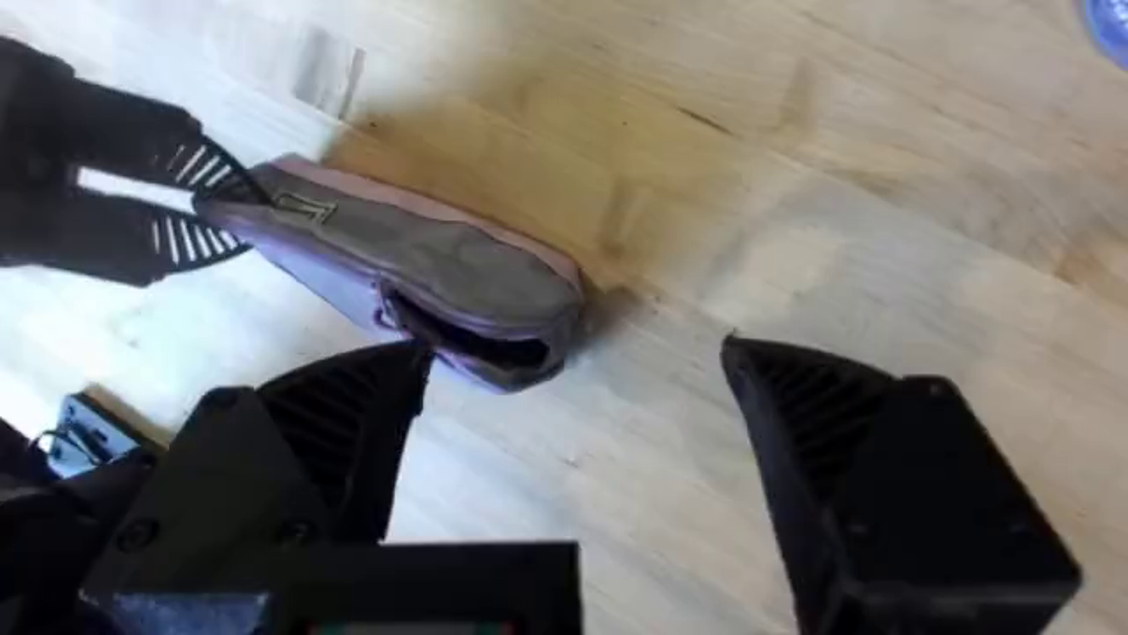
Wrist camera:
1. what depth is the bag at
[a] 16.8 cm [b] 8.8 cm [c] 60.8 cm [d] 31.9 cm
[d]
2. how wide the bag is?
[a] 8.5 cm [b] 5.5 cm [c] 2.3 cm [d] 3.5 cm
[a]
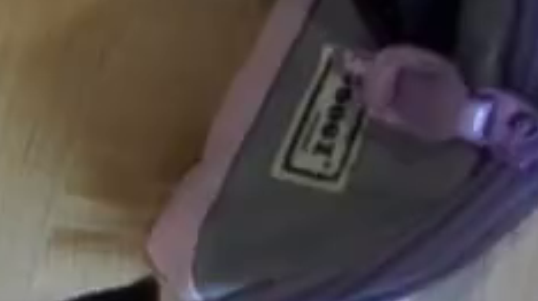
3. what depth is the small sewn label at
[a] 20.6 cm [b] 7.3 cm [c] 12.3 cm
[a]
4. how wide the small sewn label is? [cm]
1.7 cm
